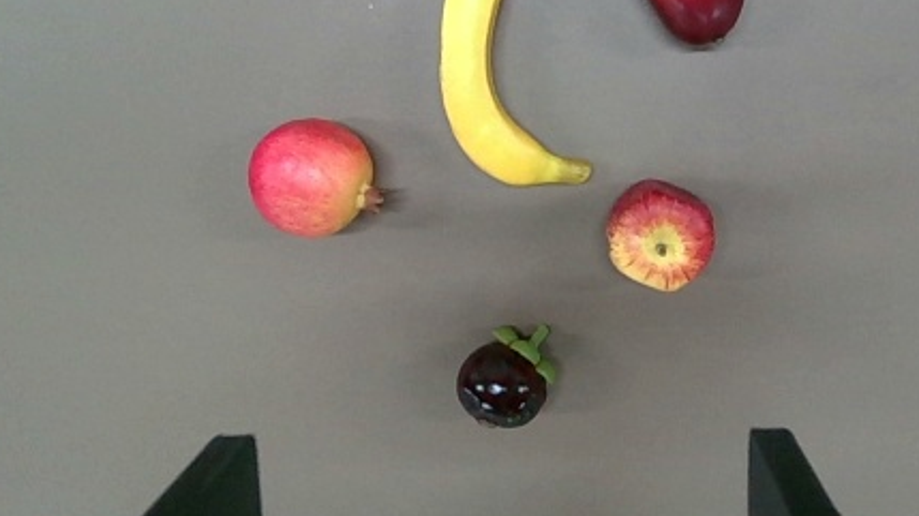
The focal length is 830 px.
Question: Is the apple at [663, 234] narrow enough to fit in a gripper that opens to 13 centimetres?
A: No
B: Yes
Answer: B

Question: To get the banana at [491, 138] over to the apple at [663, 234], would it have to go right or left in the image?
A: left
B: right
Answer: B

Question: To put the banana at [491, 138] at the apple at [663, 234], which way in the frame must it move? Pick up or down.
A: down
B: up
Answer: A

